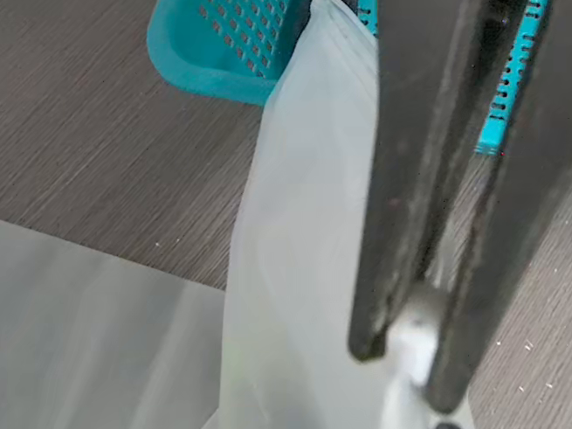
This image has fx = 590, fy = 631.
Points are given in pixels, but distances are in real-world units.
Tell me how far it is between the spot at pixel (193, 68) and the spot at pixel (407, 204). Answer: 24.3 cm
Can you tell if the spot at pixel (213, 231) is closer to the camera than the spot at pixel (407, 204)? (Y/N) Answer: N
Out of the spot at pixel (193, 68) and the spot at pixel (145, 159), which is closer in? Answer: the spot at pixel (193, 68)
